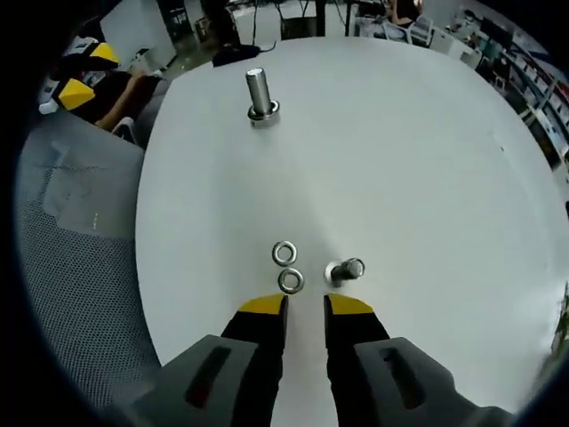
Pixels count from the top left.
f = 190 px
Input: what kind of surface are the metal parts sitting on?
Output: they're on a smooth white tabletop.
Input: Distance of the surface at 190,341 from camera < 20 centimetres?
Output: Yes.
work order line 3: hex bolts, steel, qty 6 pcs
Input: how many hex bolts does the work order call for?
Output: the work order calls for 6 pcs.
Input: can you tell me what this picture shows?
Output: a gripper with yellow-marked black fingers is over a white table holding two bolt-like metal pieces and two small metal rings, with a cluttered room behind.
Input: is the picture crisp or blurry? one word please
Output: blurry
